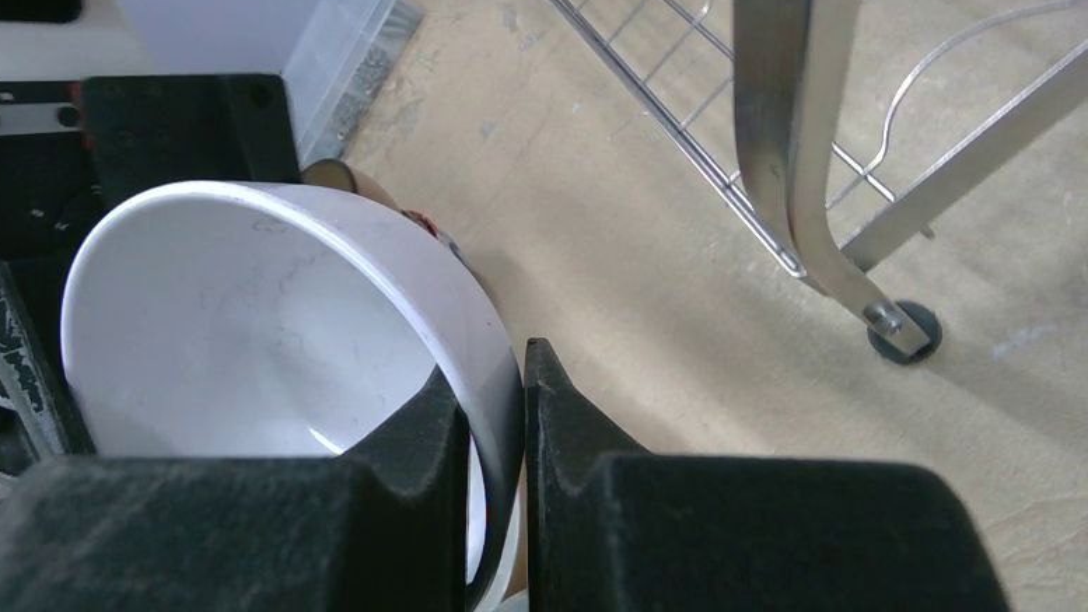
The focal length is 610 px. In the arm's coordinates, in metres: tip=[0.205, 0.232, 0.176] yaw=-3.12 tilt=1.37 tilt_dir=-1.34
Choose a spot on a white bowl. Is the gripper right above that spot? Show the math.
White bowl: at (269, 307)
Going straight down, the gripper lands at: (778, 425)
Gap right in the image ≈ -0.047 m
Gap up in the image ≈ 0.012 m
Image right, in the arm's axes = (cos(yaw), sin(yaw)) = (cos(-3.12), sin(-3.12)) = (-1.000, -0.022)
Image up, in the arm's axes = (-sin(yaw), cos(yaw)) = (0.022, -1.000)
Move = gap right × image right + gap up × image up = -0.047 × (-1.000, -0.022) + 0.012 × (0.022, -1.000) = (0.047, -0.011) m
Target = tip + move = (0.205, 0.232) + (0.047, -0.011) = (0.252, 0.221) m
Length of the move = √(0.047² + (-0.011)²) = 0.048 m
Lined up (within 0.02 m)? 0.048 ≥ 0.02, so no
